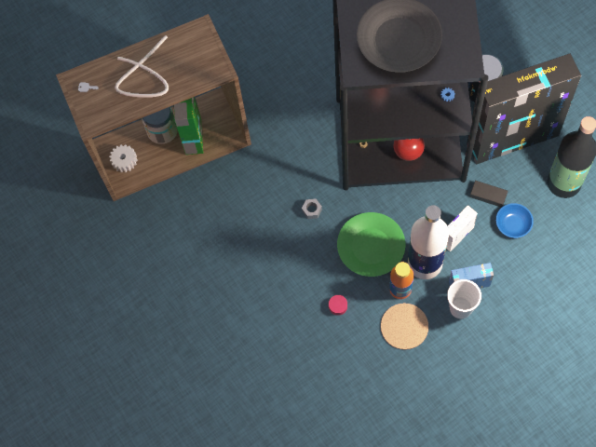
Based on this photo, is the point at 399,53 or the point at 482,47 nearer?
the point at 399,53

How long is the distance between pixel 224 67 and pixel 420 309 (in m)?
0.66

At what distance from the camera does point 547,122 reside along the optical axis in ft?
8.50

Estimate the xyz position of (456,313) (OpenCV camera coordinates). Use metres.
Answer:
(0.333, 0.189, 2.506)

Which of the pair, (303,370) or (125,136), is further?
(125,136)

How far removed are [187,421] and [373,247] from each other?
1.804 feet

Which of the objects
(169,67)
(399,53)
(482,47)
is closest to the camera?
(399,53)

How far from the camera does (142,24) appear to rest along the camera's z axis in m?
2.85

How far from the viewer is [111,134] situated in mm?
2736

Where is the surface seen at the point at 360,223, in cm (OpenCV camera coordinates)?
(13.8, -0.1, 262.8)

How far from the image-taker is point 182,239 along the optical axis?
264.6cm

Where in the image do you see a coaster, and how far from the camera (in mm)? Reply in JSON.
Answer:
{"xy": [404, 326], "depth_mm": 2547}

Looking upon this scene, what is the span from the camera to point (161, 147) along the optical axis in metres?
2.72

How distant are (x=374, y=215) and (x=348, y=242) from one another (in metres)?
0.08

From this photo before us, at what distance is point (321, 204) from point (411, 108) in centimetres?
33.3

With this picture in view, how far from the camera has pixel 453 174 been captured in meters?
2.66

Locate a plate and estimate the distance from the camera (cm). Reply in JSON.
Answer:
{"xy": [371, 244], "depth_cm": 261.7}

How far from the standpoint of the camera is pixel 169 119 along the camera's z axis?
264.2cm

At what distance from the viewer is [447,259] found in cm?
260.1
